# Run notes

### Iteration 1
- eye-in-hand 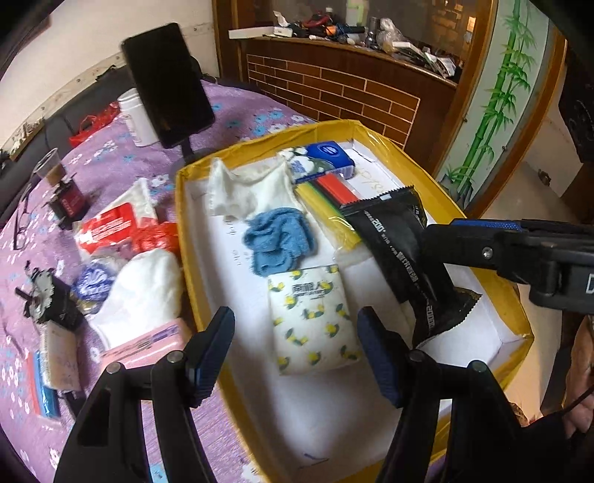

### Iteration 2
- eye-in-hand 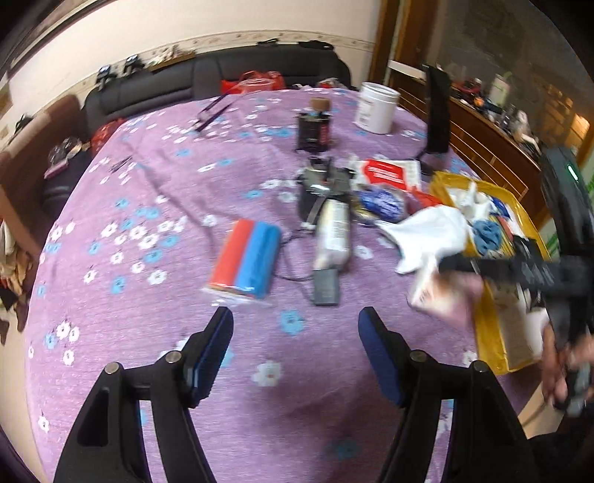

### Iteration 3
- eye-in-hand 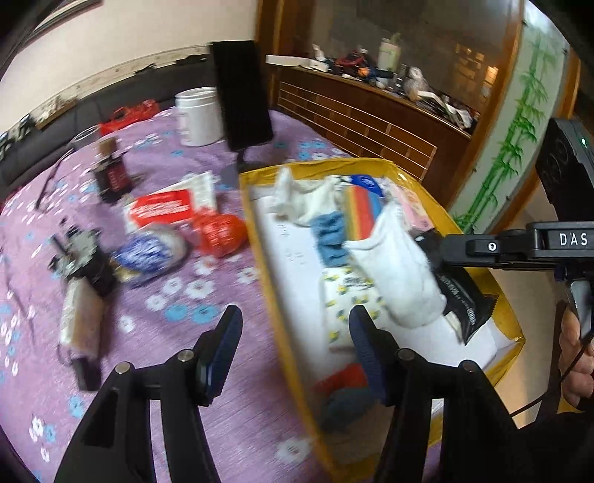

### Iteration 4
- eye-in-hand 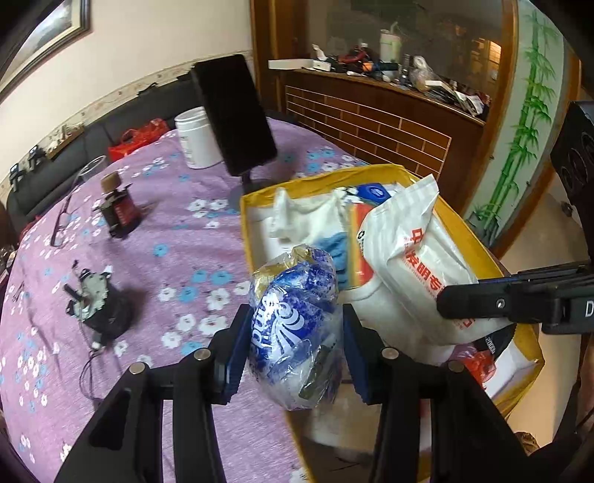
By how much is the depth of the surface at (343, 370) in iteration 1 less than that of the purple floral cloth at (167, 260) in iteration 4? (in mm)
102 millimeters
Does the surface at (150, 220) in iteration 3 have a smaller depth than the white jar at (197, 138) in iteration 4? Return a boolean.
true
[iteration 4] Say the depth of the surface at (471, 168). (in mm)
602 millimeters
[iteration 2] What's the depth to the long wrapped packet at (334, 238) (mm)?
194 millimeters
